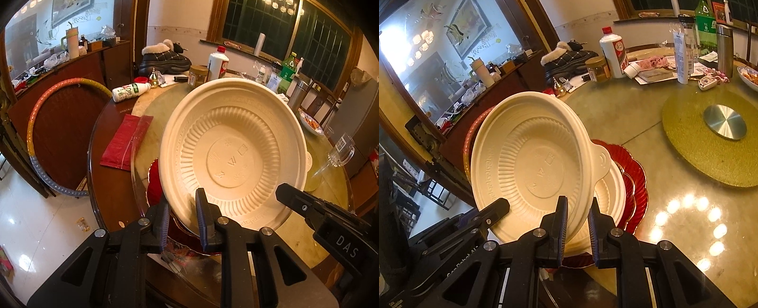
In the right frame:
In this image, the depth of the surface at (654, 87) is roughly 41.6 cm.
The depth of the red plate located at (635, 188) is 20.0 cm.
The camera sees the surface at (661, 64) at a depth of 43.7 cm.
With the surface at (463, 234) set to zero depth, the surface at (548, 46) sits at 137.3 cm.
Looking at the surface at (705, 209) and the surface at (490, 117), the one further back is the surface at (705, 209).
Seen from the camera, the surface at (543, 160) lies at a depth of 17.3 cm.
